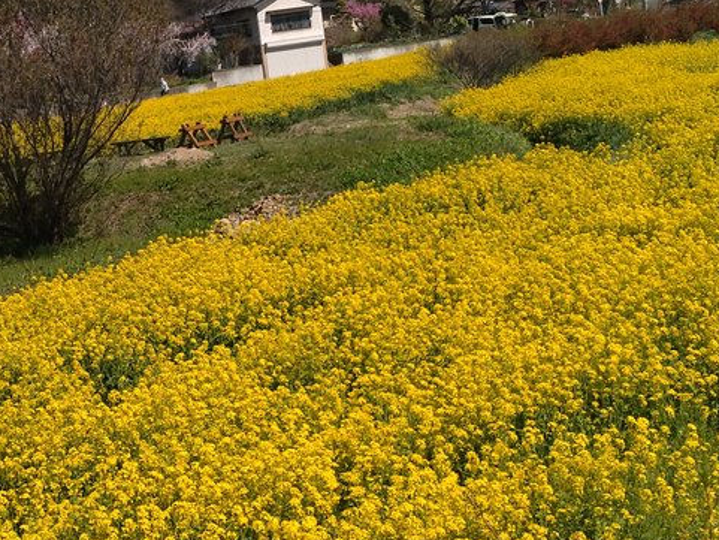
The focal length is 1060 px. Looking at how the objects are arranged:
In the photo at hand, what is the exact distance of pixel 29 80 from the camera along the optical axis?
13.8 m

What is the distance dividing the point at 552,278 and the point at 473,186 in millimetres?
4235

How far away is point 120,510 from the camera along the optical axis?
16.9ft

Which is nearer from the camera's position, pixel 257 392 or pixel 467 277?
pixel 257 392

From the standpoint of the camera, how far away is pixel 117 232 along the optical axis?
15.4 metres

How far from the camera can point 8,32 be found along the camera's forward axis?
45.7ft

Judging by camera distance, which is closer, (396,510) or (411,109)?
(396,510)

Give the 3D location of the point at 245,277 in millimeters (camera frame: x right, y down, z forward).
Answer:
(-1057, 68, 9751)

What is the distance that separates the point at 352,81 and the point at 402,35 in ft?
87.7

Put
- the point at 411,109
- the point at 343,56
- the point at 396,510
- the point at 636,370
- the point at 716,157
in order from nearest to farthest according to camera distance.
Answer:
the point at 396,510 < the point at 636,370 < the point at 716,157 < the point at 411,109 < the point at 343,56

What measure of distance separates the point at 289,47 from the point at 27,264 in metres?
37.5

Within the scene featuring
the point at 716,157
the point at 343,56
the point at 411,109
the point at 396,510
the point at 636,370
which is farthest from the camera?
the point at 343,56

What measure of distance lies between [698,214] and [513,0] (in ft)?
178

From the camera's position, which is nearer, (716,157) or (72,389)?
(72,389)

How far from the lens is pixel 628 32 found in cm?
2936

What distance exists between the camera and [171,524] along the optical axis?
5.01 metres

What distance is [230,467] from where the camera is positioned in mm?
5424

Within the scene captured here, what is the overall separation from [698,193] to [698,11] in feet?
64.9

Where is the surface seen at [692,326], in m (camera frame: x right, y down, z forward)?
(2.10, 0.37, 7.44)

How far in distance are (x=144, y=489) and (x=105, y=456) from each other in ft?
2.39

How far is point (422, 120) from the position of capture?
787 inches

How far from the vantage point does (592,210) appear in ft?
36.4

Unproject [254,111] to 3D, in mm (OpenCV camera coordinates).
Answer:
(-2627, -3942, 26290)
